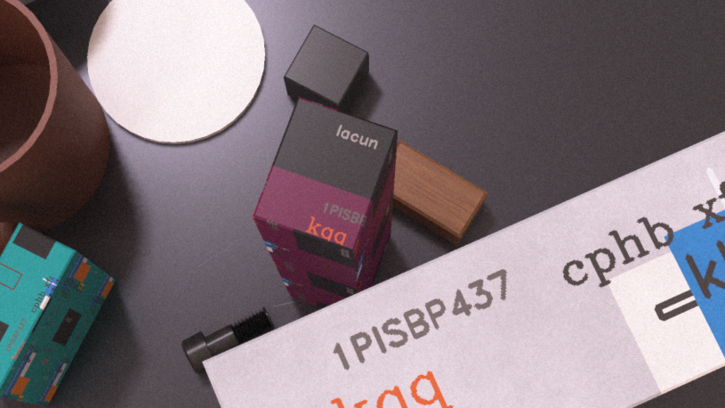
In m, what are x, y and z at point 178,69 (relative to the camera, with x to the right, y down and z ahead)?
(-0.095, -0.069, 0.642)

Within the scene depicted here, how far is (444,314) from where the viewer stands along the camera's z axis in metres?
0.329

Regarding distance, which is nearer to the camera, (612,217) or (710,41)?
(612,217)

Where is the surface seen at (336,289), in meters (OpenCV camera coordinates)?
(-0.011, 0.036, 0.532)

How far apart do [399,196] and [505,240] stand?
0.905 ft

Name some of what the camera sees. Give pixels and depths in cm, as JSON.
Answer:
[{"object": "coaster", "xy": [176, 59], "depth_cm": 64.3}, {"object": "block", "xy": [326, 70], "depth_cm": 61.3}, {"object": "box", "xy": [328, 203], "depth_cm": 42.7}]

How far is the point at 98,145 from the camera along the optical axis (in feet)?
2.013

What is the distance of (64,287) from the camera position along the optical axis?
0.549 meters

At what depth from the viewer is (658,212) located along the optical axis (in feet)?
1.097

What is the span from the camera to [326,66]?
24.16 inches

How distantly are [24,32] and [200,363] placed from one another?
17.7cm

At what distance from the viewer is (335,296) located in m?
0.556

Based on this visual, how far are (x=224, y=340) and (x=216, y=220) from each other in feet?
0.211

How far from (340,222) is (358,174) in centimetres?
1.8

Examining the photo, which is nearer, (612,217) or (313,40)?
(612,217)

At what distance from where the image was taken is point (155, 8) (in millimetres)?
649

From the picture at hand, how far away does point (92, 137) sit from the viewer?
0.600 meters
